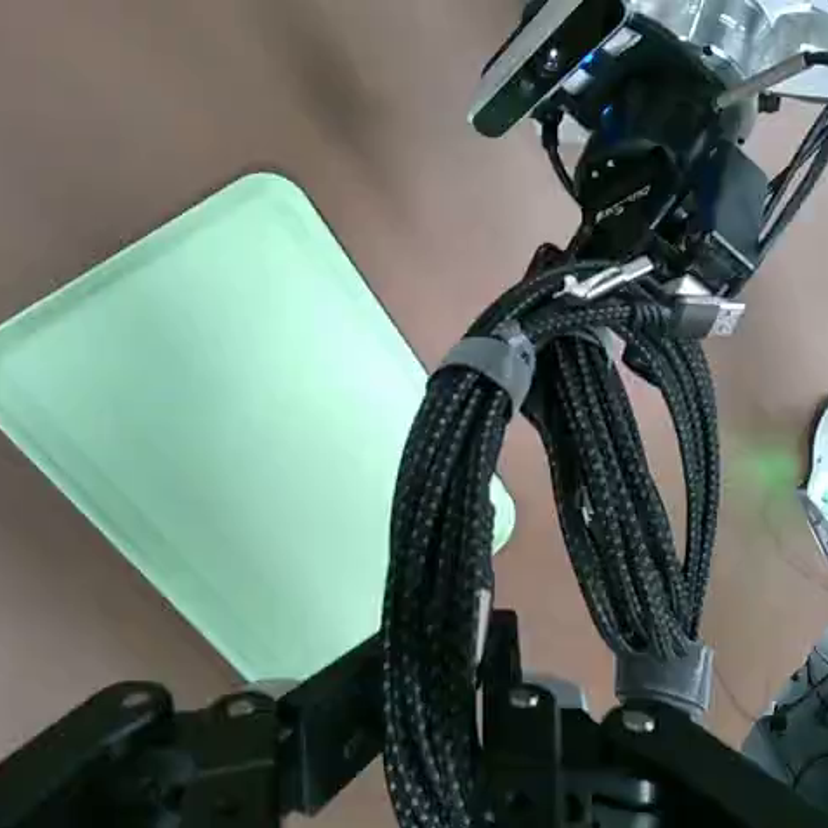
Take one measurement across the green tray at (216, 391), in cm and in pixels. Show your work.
True size: about 27.2 cm
Edges: (105, 533), (400, 333)
Apparent size = sqrt((400 - 105)^2 + (533 - 333)^2) = 356 px
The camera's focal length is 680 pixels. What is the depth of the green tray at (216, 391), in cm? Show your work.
Depth = focal length * true size / apparent size = 680 * 27.2 / 356 = 52.0 cm
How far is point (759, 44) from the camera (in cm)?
32.8
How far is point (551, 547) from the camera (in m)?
0.667
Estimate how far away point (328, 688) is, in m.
0.111
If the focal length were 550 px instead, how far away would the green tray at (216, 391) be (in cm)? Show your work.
Depth = focal length * true size / apparent size = 550 * 27.2 / 356 = 42.0 cm
